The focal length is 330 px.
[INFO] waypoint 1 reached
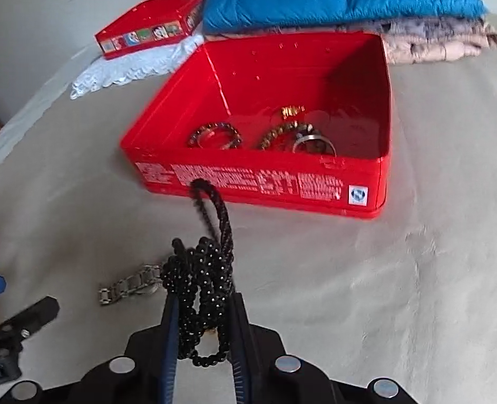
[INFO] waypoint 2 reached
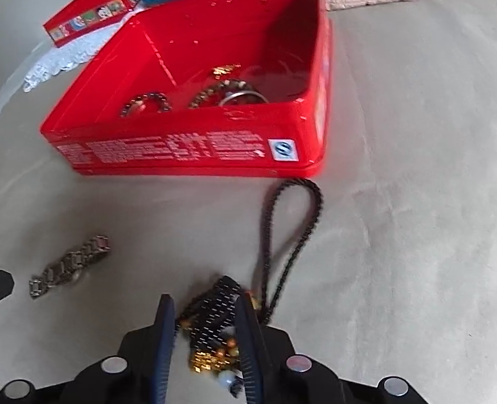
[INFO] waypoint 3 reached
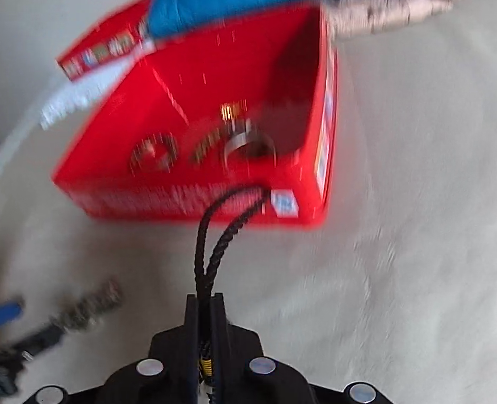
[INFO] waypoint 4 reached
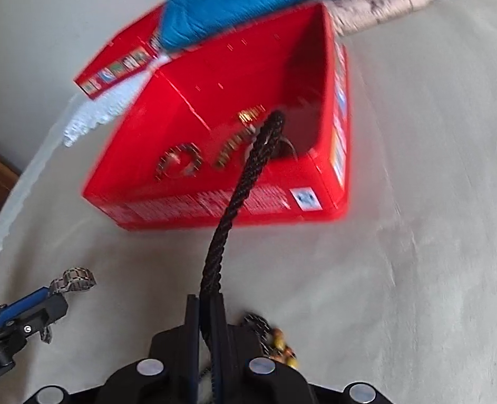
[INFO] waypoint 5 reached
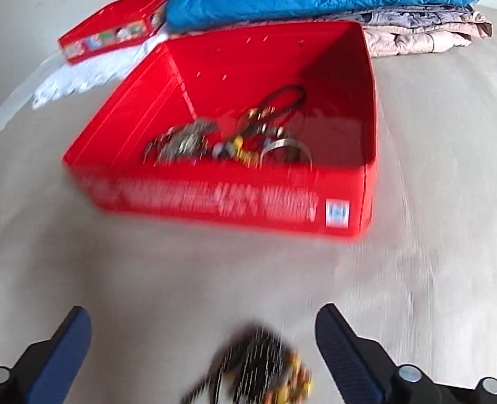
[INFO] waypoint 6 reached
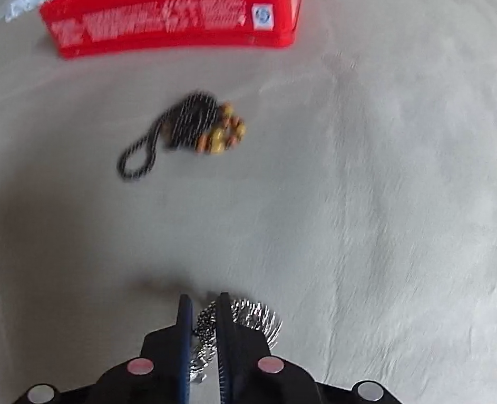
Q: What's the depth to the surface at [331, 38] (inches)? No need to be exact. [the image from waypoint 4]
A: Around 10 in.
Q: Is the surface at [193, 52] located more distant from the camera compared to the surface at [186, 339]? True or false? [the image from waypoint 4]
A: True.
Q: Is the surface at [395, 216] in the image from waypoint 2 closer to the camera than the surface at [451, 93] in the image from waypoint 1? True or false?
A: True.
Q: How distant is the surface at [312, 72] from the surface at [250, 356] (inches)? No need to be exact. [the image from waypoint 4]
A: Around 13 in.
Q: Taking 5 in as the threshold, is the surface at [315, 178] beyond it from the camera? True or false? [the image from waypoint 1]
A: True.
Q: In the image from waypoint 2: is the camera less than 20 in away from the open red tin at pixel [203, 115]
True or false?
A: True.
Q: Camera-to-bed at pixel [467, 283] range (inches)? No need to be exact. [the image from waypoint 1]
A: Around 8 in.
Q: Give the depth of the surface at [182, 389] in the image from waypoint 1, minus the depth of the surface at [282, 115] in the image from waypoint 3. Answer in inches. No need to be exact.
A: -4 in.
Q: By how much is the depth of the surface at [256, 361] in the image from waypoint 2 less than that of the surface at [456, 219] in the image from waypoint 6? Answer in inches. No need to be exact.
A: 3 in.
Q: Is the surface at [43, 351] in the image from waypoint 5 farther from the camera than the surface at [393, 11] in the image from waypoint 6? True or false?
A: False.
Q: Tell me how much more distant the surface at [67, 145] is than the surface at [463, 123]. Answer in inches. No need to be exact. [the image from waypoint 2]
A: Around 2 in.
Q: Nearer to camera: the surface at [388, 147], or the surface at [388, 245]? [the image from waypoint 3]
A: The surface at [388, 245].
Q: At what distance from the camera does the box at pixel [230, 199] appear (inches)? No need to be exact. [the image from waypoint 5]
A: Around 9 in.
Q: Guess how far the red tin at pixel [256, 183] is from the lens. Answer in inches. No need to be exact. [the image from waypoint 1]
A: Around 11 in.
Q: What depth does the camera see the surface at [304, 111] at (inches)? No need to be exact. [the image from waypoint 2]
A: Around 7 in.
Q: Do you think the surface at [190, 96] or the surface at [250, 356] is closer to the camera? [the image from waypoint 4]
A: The surface at [250, 356].
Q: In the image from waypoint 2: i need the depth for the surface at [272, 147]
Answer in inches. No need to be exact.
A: Around 8 in.
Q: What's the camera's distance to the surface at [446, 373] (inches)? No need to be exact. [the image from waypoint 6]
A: Around 4 in.
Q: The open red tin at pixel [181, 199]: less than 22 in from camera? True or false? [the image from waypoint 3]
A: True.
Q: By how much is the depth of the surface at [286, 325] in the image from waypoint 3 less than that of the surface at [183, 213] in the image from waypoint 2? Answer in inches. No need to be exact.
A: 2 in.
